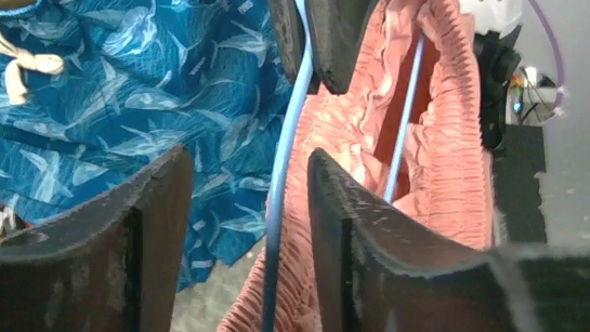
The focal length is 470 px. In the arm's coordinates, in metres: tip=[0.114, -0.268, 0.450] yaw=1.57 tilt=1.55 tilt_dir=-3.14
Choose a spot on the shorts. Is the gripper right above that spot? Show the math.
Shorts: pixel (449, 108)
Going straight down, the gripper lands: below the image
Offset right in the image ~ 0.077 m
Offset up in the image ~ 0.059 m
Image right, in the arm's axes = (cos(yaw), sin(yaw)) = (cos(1.57), sin(1.57)) = (0.001, 1.000)
Image up, in the arm's axes = (-sin(yaw), cos(yaw)) = (-1.000, 0.001)
Move = offset right * image right + offset up * image up = 0.077 * (0.001, 1.000) + 0.059 * (-1.000, 0.001) = (-0.059, 0.077) m
New position = tip + move = (0.114, -0.268) + (-0.059, 0.077) = (0.055, -0.191) m
Distance to move = sqrt((-0.059)**2 + 0.077**2) = 0.097 m
Lined up (within 0.02 m)? 0.097 >= 0.02, so no
